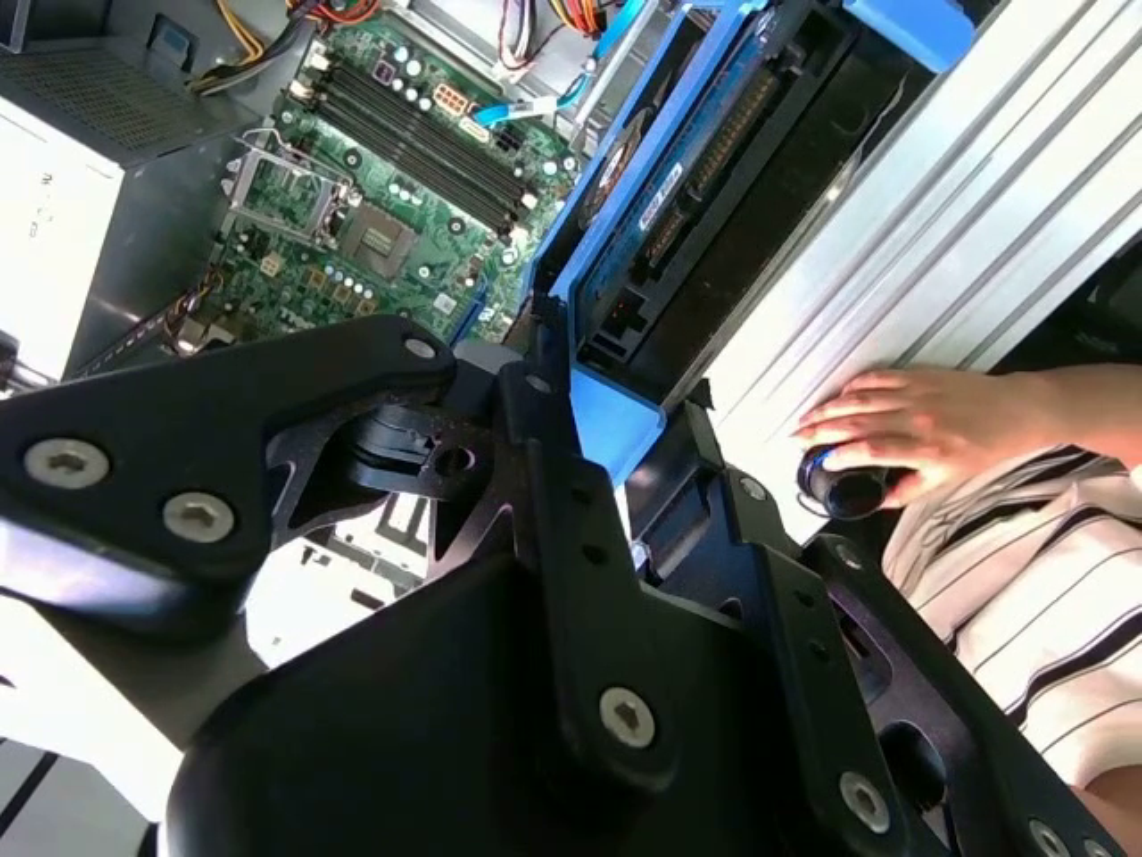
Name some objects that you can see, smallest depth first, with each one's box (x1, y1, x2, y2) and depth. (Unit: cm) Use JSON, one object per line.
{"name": "metal power supply", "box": [0, 39, 253, 379], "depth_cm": 31.5}
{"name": "green motherboard", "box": [203, 14, 580, 343], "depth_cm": 44.5}

